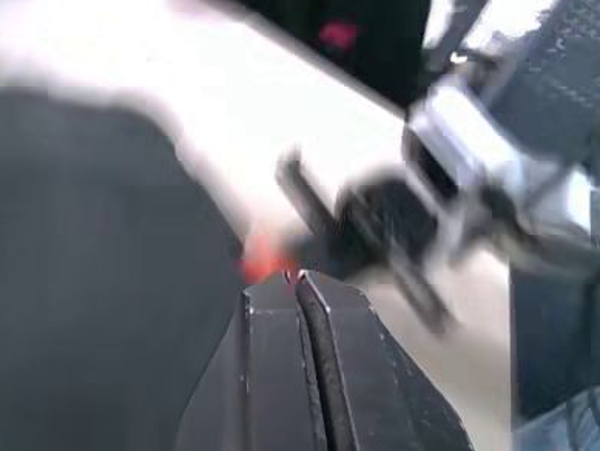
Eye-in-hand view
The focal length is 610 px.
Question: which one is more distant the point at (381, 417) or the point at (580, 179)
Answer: Looks like the point at (580, 179).

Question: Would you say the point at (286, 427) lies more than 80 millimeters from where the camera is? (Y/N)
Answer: N.

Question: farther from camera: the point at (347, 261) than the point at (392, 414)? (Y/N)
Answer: Y.

